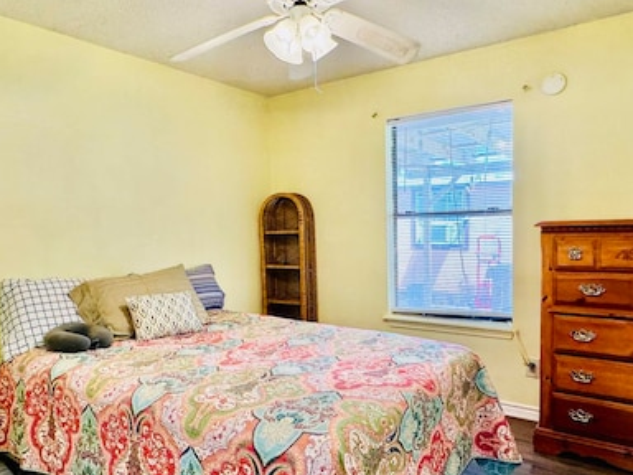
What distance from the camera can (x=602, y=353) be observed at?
2550mm

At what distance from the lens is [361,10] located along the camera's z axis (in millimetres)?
2649

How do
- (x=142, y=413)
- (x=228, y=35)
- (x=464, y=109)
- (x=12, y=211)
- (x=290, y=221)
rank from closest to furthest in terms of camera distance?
(x=142, y=413) → (x=228, y=35) → (x=12, y=211) → (x=464, y=109) → (x=290, y=221)

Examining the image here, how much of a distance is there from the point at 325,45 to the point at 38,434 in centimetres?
205

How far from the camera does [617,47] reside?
113 inches

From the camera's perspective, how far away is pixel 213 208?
12.1ft

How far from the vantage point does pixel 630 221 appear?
245 centimetres

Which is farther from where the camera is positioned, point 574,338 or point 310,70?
point 310,70

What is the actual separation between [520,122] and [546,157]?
27 centimetres

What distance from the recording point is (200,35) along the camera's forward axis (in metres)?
2.84

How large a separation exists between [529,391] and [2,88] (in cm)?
353

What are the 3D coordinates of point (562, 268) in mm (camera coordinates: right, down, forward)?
(1289, 168, 2650)

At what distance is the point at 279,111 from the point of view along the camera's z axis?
4.19m

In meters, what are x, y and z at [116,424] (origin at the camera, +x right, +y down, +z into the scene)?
(-0.73, 0.68, 1.72)

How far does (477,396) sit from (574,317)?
30.5 inches

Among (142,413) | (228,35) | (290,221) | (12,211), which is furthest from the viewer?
(290,221)

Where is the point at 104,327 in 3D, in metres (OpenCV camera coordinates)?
(-1.11, 0.47, 2.48)

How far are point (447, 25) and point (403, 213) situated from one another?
51.4 inches

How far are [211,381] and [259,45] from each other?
211 cm

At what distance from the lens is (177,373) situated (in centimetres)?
190

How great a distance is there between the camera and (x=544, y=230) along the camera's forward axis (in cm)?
269

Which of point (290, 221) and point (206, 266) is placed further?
point (290, 221)

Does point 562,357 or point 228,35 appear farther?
point 562,357
